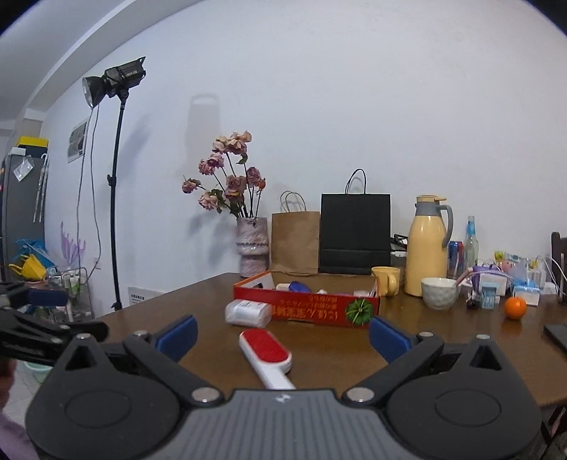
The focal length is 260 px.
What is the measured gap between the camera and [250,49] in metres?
1.045

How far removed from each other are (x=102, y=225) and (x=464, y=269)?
2038mm

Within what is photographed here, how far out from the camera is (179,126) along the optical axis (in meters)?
1.213

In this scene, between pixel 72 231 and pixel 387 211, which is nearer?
pixel 387 211

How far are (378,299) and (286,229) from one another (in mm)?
601

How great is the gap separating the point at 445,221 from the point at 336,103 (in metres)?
0.646

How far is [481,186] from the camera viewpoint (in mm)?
812

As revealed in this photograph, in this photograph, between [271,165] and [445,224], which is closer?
[445,224]

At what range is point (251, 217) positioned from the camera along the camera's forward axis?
1001mm

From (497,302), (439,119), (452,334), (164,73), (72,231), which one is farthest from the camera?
(72,231)

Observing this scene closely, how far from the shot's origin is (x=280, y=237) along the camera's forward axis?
1048 millimetres

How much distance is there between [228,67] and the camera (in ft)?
3.581

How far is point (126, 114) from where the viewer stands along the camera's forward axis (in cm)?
134.1

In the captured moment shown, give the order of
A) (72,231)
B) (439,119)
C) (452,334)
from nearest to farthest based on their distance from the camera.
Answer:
1. (452,334)
2. (439,119)
3. (72,231)

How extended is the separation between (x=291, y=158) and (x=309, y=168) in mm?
89

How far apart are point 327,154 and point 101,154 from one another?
1.572 m

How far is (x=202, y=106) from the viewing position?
3.799 ft

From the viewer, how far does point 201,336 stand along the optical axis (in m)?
0.477

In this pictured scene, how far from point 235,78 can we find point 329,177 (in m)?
0.715

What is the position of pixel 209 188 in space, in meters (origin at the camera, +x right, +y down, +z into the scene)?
(-0.352, -0.313, 1.180)

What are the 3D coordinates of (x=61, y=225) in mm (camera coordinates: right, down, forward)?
(-1986, -263, 1717)

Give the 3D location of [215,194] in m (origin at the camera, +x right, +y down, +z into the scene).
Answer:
(-0.267, -0.239, 0.986)
